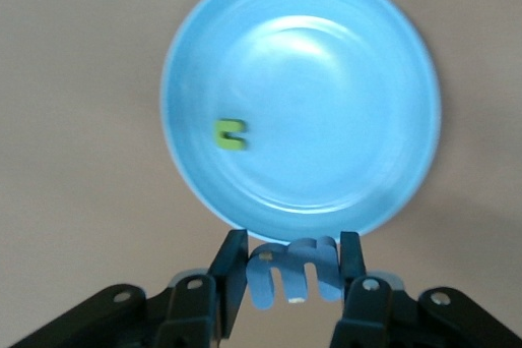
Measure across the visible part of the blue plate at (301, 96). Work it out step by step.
True size ≈ 19.7 cm
Edges: (161, 112), (438, 91)
Apparent size = √((438 - 161)² + (112 - 91)²) = 278 px
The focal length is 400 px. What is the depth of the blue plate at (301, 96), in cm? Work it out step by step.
Distance = focal length · true size / apparent size = 400 · 19.7 / 278 = 28.3 cm
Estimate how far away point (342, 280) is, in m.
0.130
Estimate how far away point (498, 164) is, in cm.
27.7
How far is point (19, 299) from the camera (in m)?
0.393
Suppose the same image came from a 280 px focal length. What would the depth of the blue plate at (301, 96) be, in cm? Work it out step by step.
Distance = focal length · true size / apparent size = 280 · 19.7 / 278 = 19.8 cm
